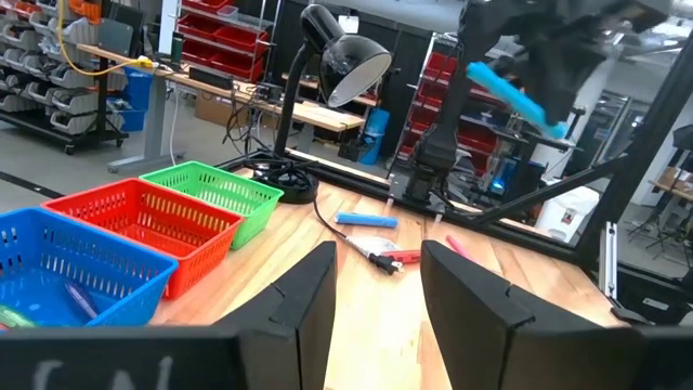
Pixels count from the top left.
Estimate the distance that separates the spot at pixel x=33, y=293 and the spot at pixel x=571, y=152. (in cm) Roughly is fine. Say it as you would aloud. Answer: four hundred fifty-nine centimetres
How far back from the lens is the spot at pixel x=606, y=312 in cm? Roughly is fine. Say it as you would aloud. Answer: fifty-six centimetres
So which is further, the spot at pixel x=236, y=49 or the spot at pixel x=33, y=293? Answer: the spot at pixel x=236, y=49
